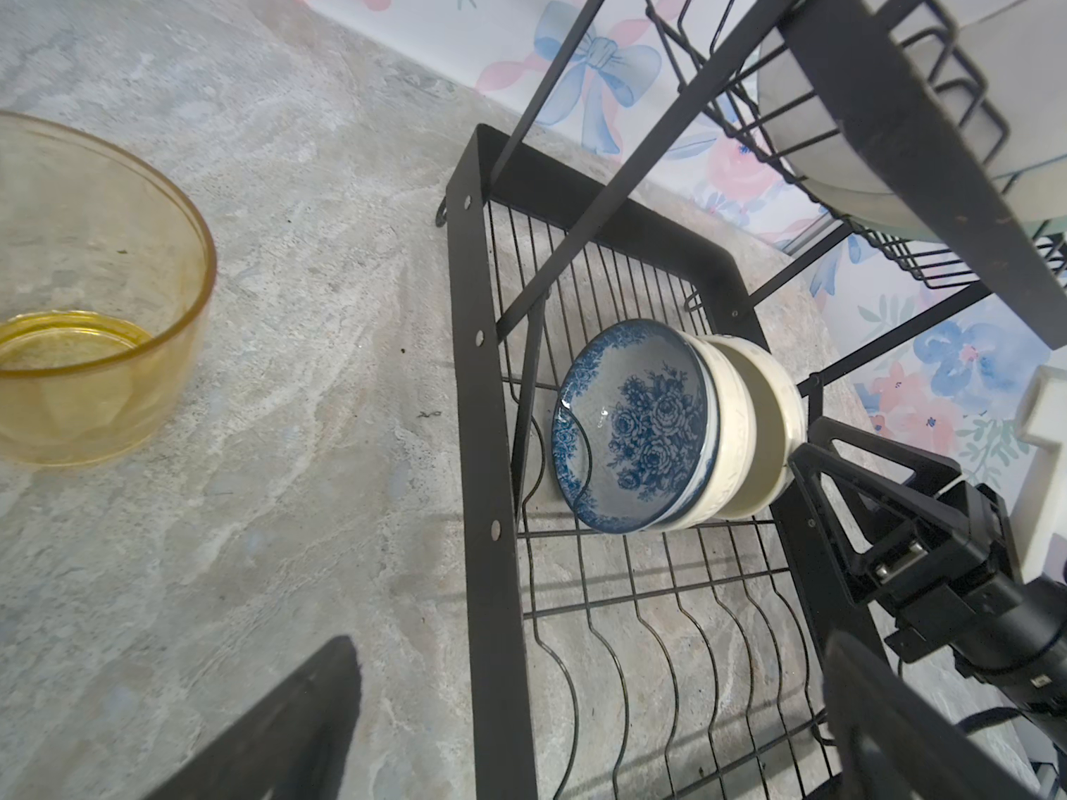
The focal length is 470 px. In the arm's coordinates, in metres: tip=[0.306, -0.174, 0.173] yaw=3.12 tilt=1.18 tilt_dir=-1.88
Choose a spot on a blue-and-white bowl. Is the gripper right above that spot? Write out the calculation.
Blue-and-white bowl: pixel (632, 423)
Going straight down, the gripper lands at: (370, 714)
Error right in the picture ≈ 0.116 m
Error up in the picture ≈ 0.151 m
Picture right, in the arm's axes = (cos(yaw), sin(yaw)) = (cos(3.12), sin(3.12)) = (-1.000, 0.022)
Picture up, in the arm's axes = (-sin(yaw), cos(yaw)) = (-0.022, -1.000)
Move = error right * picture right + error up * picture up = 0.116 * (-1.000, 0.022) + 0.151 * (-0.022, -1.000) = (-0.119, -0.148) m
Goal = tip + move = (0.306, -0.174) + (-0.119, -0.148) = (0.187, -0.322) m
Length of the move = sqrt((-0.119)^2 + (-0.148)^2) = 0.190 m
Lined up (within 0.02 m)? 0.190 >= 0.02, so no
